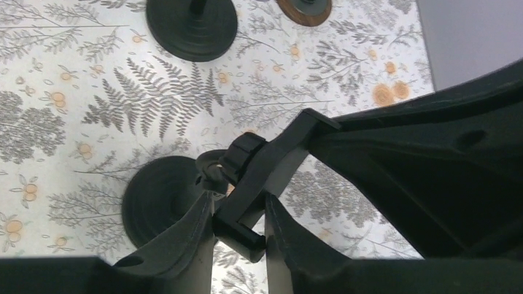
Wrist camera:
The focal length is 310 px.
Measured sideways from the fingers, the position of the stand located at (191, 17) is 6.3 cm to the left.
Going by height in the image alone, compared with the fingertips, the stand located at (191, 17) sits higher.
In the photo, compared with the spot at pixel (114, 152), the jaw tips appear lower.
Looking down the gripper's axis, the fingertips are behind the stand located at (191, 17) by 28.6 cm.
